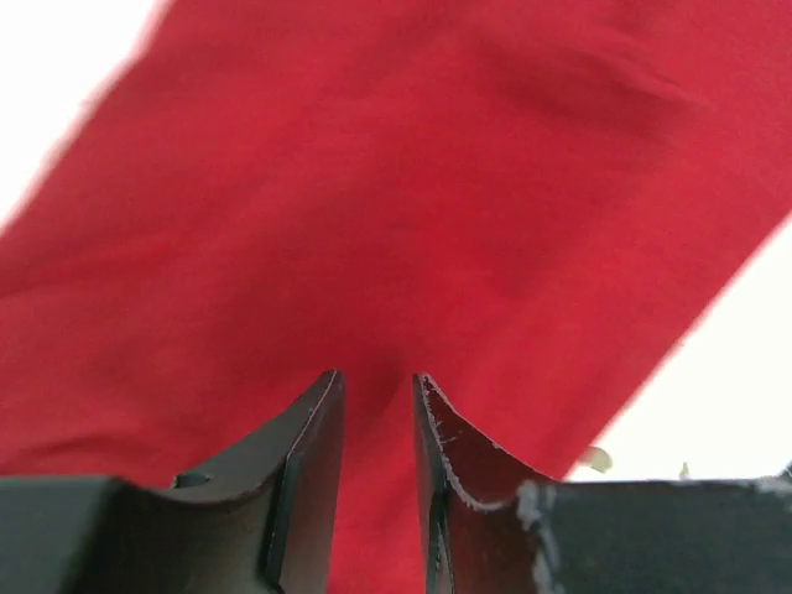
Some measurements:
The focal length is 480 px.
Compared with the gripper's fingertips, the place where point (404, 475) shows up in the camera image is lower.
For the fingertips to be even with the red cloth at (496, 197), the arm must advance 6.1 cm.
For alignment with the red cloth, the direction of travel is right.
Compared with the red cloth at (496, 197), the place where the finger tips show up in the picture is lower.
